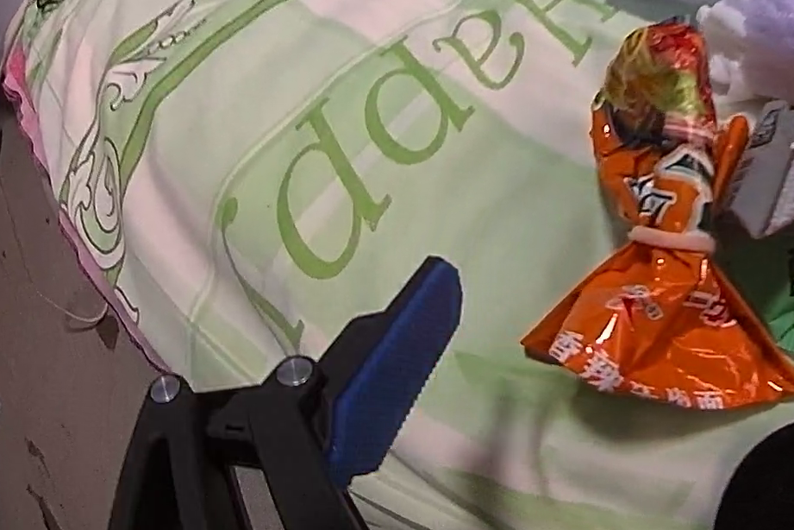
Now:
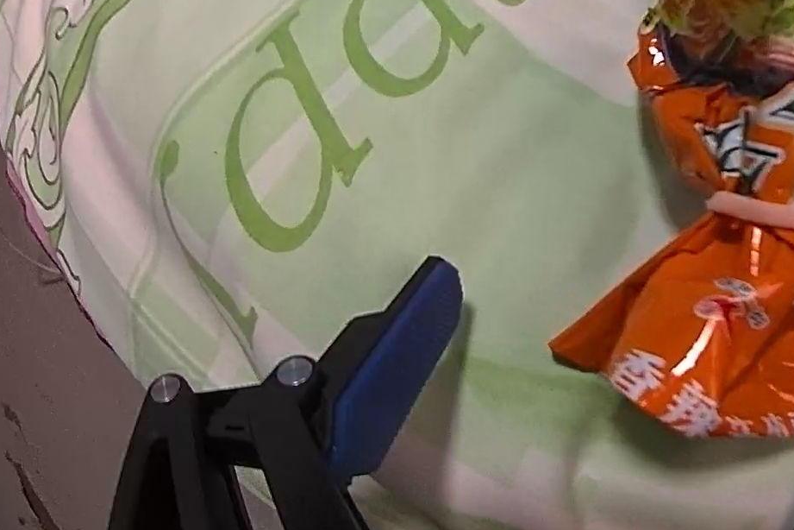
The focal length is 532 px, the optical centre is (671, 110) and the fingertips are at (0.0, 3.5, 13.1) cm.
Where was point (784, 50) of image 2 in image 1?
[676, 121]
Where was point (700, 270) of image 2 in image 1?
[621, 281]
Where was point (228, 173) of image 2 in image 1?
[279, 221]
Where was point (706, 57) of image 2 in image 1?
[639, 126]
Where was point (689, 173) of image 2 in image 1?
[620, 214]
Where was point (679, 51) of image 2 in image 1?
[621, 123]
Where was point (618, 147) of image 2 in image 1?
[580, 197]
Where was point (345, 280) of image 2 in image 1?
[369, 300]
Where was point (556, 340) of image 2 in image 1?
[526, 338]
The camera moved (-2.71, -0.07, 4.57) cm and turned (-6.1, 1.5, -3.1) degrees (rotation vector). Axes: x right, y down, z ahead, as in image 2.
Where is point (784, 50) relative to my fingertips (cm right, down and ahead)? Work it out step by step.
Same point in image 1: (676, 121)
Lens distortion: small
Without the rotation = (676, 121) rotated by (6.1, -1.5, 3.1) degrees = (663, 64)
Shift in x = 663 - 784 = -121 px
Pixels from centre = 663 - 671 = -8 px
Depth = (focal length × move right - pixels from centre × move ahead) / shift = (532 × (-2.71) - (-8) × 4.57) / (-121) = (-1441.72 - (-36.56)) / (-121) = -1405.16 / (-121) = 11.6 cm
Right of the camera = (x - centre x) × depth / focal length = (784 - 671) × 11.6 / 532 = 2.5 cm
Down from the camera = (y - centre y) × depth / focal length = (50 - 110) × 11.6 / 532 = -1.3 cm
Offset = (right, down, depth) - fingertips = (2.5, -1.3, 11.6) - (0.0, 3.5, 13.1) = (2.5, -4.8, -1.5) cm
Between the fingers? no
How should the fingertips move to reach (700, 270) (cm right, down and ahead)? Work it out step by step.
Same point in image 1: (621, 281)
Lens distortion: small
Without the rotation = (621, 281) rotated by (6.1, -1.5, 3.1) degrees = (601, 218)
Shift in x = 601 - 700 = -99 px
Pixels from centre = 601 - 671 = -70 px
Depth = (focal length × move right - pixels from centre × move ahead) / shift = (532 × (-2.71) - (-70) × 4.57) / (-99) = (-1441.72 - (-319.9)) / (-99) = -1121.82 / (-99) = 11.3 cm
Right of the camera = (x - centre x) × depth / focal length = (700 - 671) × 11.3 / 532 = 0.6 cm
Down from the camera = (y - centre y) × depth / focal length = (270 - 110) × 11.3 / 532 = 3.4 cm
Offset = (right, down, depth) - fingertips = (0.6, 3.4, 11.3) - (0.0, 3.5, 13.1) = (0.6, -0.1, -1.8) cm
Between the fingers? yes
